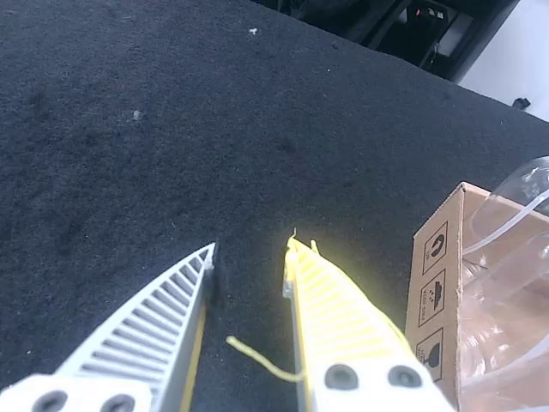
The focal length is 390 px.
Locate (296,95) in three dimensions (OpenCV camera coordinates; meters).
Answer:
(0.026, -0.085, 0.317)

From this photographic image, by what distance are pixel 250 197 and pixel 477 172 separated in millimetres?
188

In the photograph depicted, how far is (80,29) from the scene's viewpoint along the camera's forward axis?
0.31m

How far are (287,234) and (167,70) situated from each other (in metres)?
0.16

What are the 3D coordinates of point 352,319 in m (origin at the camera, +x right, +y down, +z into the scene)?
(0.021, 0.028, 0.093)

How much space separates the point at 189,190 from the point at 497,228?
6.46 inches

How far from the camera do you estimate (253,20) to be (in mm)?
378

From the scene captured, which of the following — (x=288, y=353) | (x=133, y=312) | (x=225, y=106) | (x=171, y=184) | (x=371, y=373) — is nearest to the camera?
(x=371, y=373)

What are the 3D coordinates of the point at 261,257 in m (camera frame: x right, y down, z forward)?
(-0.002, 0.031, 0.215)

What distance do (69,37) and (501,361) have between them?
35.7cm

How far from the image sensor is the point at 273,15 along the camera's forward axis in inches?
15.46

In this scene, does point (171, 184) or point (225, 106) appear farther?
point (225, 106)

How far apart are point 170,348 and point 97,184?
0.500 ft

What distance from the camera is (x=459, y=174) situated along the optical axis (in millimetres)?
299

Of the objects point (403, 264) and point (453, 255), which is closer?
point (453, 255)

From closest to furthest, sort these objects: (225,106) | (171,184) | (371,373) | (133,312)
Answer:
(371,373) → (133,312) → (171,184) → (225,106)

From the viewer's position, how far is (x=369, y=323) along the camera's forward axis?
9.1 centimetres

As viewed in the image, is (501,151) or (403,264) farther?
(501,151)

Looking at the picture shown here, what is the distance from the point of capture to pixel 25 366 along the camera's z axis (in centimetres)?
15.8

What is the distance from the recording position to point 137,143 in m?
0.25

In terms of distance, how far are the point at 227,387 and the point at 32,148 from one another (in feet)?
0.56

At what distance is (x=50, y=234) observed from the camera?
0.20 meters

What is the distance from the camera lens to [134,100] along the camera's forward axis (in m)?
0.27
